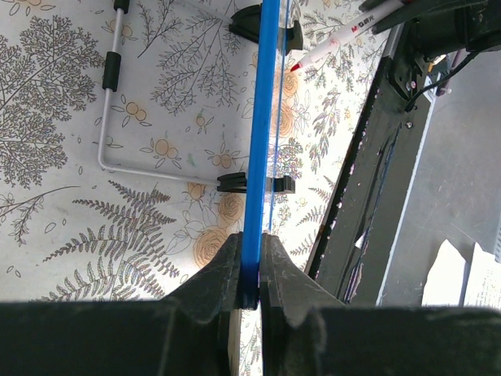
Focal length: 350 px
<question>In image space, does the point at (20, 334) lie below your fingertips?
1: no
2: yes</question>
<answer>2</answer>
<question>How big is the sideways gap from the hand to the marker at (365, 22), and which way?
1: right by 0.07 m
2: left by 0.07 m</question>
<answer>1</answer>
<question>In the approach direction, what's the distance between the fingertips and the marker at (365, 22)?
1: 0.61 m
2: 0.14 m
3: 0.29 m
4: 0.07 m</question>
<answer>2</answer>
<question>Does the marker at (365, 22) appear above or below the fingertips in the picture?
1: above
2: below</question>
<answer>1</answer>
